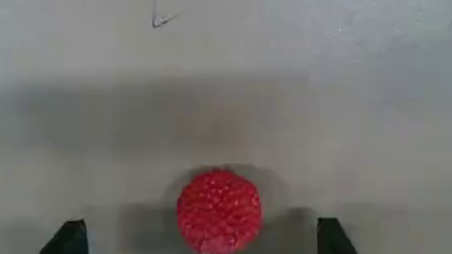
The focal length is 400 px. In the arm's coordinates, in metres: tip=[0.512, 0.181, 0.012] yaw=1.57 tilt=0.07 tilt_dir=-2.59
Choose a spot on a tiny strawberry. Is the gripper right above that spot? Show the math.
Tiny strawberry: at (219, 211)
Spot straight below the gripper: (206, 222)
Offset right in the image ~ 0.006 m
Offset up in the image ~ 0.009 m
Image right, in the arm's axes = (cos(yaw), sin(yaw)) = (cos(1.57), sin(1.57)) = (0.001, 1.000)
Image up, in the arm's axes = (-sin(yaw), cos(yaw)) = (-1.000, 0.001)
Move = offset right * image right + offset up * image up = 0.006 * (0.001, 1.000) + 0.009 * (-1.000, 0.001) = (-0.009, 0.006) m
Goal = tip + move = (0.512, 0.181) + (-0.009, 0.006) = (0.503, 0.187) m
Distance to move = sqrt((-0.009)**2 + 0.006**2) = 0.011 m
Lined up (within 0.02 m)? 0.011 < 0.02, so yes
